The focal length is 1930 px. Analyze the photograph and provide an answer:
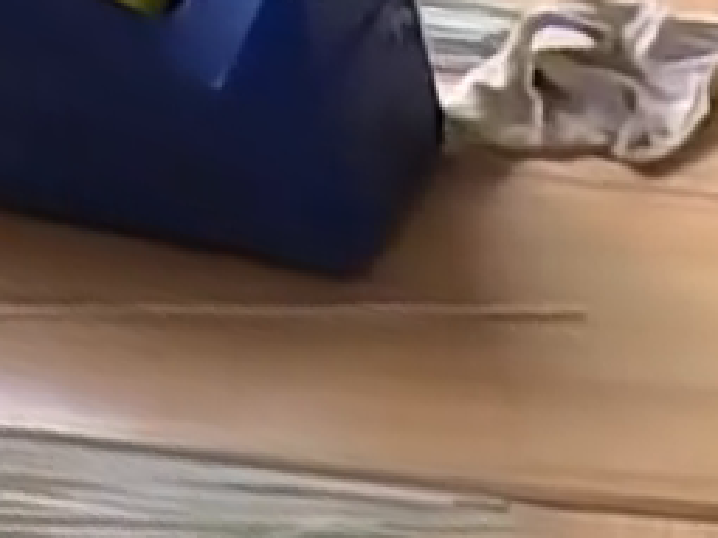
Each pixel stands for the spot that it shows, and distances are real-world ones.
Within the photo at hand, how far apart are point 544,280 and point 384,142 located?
6.3 cm

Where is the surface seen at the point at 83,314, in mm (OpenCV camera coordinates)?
(-80, 13, 578)

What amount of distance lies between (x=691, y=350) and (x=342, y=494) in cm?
10.3

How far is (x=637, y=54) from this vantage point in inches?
23.74

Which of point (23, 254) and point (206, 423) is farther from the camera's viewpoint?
point (23, 254)

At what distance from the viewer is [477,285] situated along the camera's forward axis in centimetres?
55.6

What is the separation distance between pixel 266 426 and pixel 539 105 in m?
0.135

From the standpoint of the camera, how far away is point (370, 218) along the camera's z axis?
1.858ft

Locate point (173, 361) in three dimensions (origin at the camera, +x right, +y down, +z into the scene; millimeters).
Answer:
(-52, 26, 558)

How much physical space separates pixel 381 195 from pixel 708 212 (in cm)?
9.7

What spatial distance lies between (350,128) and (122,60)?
67mm

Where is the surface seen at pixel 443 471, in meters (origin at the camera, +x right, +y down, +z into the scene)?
(0.022, 0.053, 0.511)

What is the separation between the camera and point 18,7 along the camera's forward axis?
560 millimetres

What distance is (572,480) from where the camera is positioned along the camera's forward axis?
0.502 metres

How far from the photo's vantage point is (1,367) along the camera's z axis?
562 mm

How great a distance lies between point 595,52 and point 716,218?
7.3 cm

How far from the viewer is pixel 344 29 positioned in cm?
54.3

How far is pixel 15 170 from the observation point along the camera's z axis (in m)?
0.601

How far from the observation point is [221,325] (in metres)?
0.565
